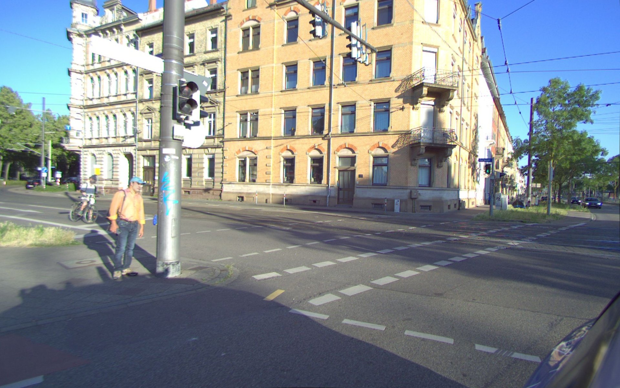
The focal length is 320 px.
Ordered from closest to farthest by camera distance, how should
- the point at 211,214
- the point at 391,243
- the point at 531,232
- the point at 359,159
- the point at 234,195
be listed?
1. the point at 391,243
2. the point at 531,232
3. the point at 211,214
4. the point at 359,159
5. the point at 234,195

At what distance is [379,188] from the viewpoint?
21.5m

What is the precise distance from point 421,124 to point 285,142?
9828 mm

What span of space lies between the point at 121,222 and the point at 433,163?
64.9 feet

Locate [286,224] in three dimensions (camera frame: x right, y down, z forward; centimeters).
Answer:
(-80, 134, 1302)

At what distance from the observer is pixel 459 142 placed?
24524mm

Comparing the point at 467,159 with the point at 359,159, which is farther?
the point at 467,159

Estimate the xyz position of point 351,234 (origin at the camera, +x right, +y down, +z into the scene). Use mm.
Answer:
(1478, 1394, 10447)

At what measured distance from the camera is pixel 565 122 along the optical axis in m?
24.5

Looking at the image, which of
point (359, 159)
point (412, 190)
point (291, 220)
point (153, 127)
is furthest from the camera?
point (153, 127)

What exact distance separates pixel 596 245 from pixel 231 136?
2345 cm

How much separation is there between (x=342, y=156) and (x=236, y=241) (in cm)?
1477

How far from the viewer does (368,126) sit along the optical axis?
71.5 ft

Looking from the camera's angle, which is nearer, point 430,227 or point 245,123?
point 430,227

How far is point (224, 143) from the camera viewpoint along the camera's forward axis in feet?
88.6

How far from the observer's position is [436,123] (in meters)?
21.2

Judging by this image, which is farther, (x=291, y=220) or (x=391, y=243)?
(x=291, y=220)

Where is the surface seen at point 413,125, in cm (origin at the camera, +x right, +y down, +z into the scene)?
(691, -402, 2062)

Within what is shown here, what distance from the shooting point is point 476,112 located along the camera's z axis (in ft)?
103

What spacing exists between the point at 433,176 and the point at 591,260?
46.9 ft

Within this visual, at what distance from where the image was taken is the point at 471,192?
1183 inches

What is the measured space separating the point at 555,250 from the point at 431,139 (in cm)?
1357

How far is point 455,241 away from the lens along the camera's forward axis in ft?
31.6
